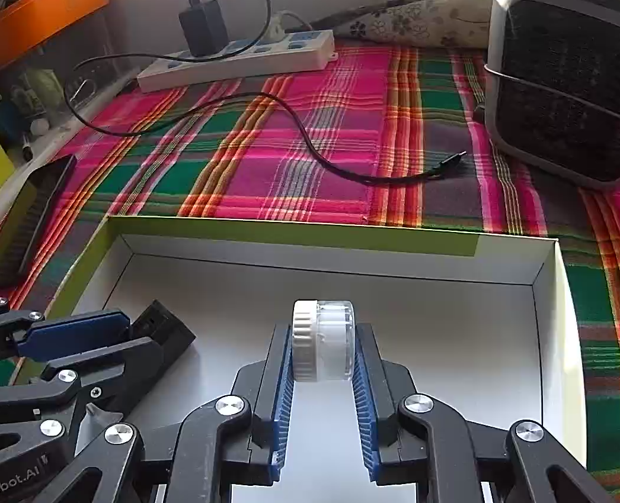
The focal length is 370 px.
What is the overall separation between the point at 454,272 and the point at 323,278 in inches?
2.52

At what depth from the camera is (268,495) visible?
0.121 metres

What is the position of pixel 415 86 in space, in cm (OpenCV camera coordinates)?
(9.8, -15.4, 30.5)

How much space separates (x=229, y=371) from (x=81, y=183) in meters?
0.256

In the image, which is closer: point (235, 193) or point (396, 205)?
point (396, 205)

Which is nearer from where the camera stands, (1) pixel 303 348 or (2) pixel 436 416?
(2) pixel 436 416

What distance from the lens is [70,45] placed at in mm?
402

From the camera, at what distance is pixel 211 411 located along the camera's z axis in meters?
0.077

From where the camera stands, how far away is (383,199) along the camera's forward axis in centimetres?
21.2

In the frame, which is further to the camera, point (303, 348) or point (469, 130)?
point (469, 130)

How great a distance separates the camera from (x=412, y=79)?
316 millimetres

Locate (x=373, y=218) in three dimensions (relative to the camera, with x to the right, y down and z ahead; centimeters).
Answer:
(3.6, -1.9, 20.5)

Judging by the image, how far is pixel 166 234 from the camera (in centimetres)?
19.5

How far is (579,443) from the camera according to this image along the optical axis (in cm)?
8.1

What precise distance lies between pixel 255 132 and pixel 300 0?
26.5 cm

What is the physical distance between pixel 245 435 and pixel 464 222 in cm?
16.6

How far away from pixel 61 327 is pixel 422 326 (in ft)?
0.535

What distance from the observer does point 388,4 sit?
0.367 metres

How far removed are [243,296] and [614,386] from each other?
0.627 ft

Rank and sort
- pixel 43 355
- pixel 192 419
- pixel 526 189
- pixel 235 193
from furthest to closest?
pixel 235 193 → pixel 526 189 → pixel 43 355 → pixel 192 419

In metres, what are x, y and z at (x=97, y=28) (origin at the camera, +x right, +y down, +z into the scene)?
(-0.349, -0.360, 0.436)

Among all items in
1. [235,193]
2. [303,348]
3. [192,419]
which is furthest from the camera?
[235,193]

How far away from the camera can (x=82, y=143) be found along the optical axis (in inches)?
14.18
